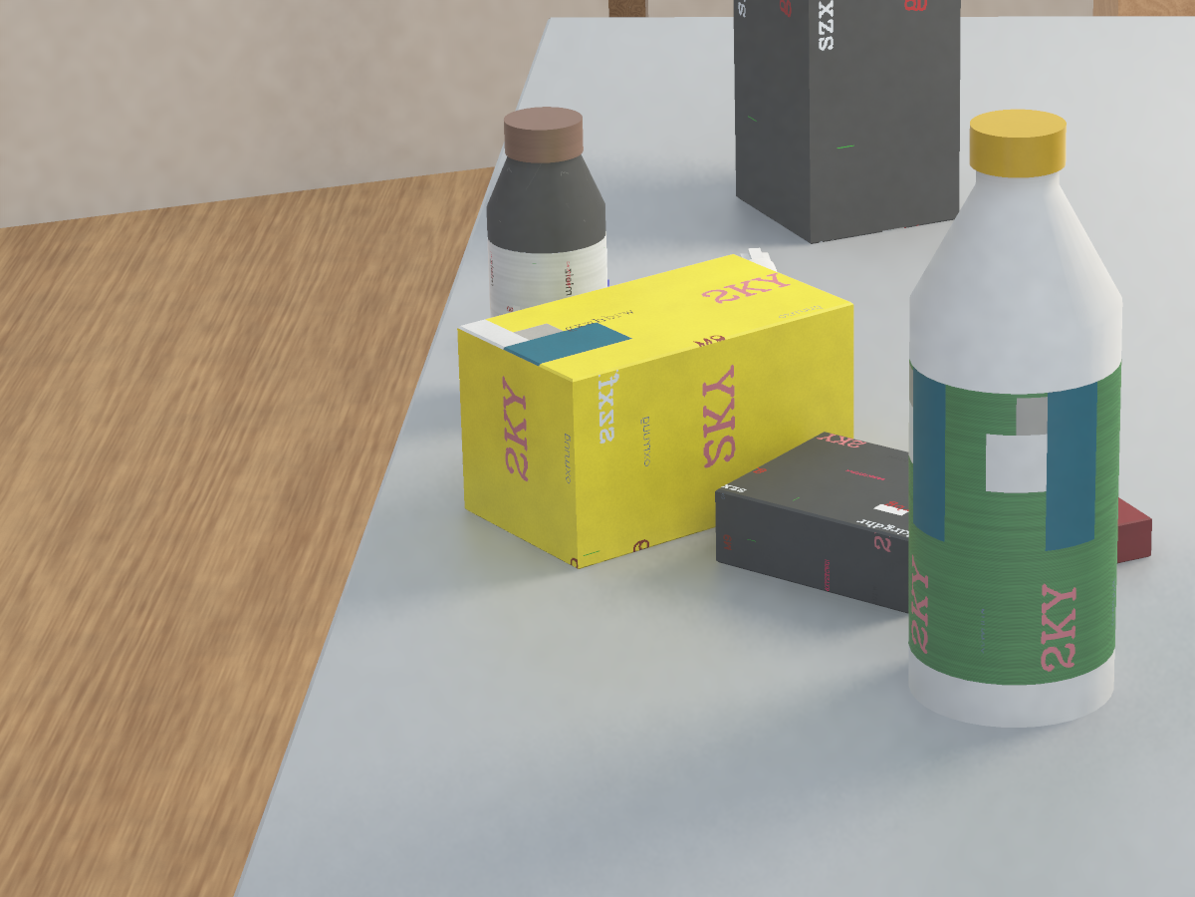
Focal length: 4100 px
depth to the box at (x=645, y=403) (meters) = 1.44
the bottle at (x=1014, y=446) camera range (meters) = 1.28
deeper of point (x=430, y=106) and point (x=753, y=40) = point (x=430, y=106)
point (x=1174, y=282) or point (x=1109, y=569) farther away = point (x=1174, y=282)
